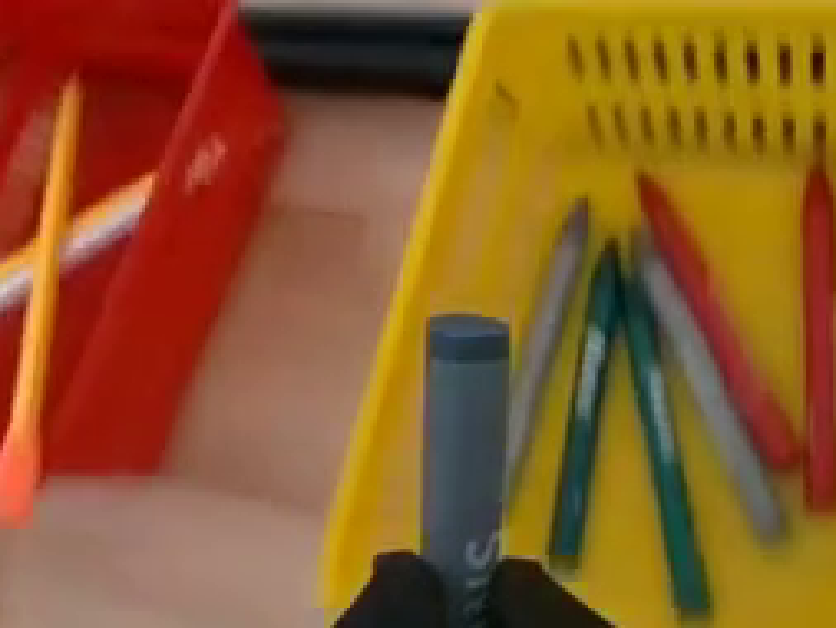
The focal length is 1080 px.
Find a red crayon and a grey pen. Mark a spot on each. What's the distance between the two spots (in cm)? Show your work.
Red crayon: pixel (755, 398), depth ≈ 25.5 cm
Grey pen: pixel (659, 289), depth ≈ 27.3 cm
Offset across the image ≈ 3.3 cm
Depth offset = 27.3 − 25.5 = 1.8 cm
Straight-line distance = √(offset across the image² + depth offset²) = √(3.3² + 1.8²) = 3.8 cm
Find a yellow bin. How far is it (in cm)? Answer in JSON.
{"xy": [718, 84], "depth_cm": 25.6}
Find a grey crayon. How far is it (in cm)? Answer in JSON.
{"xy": [563, 266], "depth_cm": 28.4}
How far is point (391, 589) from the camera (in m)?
0.097
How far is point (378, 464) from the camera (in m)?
0.249
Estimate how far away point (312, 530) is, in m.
0.308
